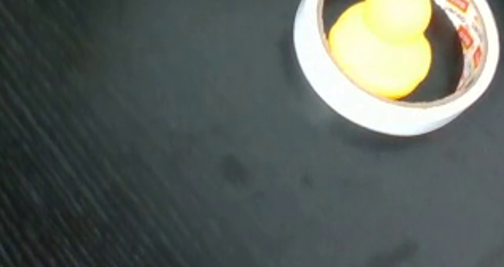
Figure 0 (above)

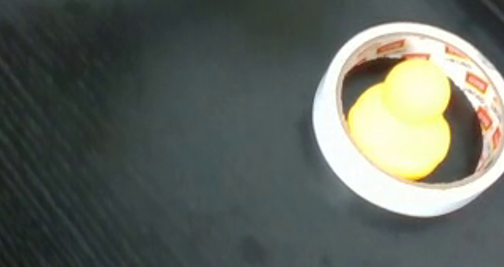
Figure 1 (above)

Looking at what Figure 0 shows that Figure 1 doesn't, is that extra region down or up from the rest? down
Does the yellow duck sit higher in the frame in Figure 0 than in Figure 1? yes
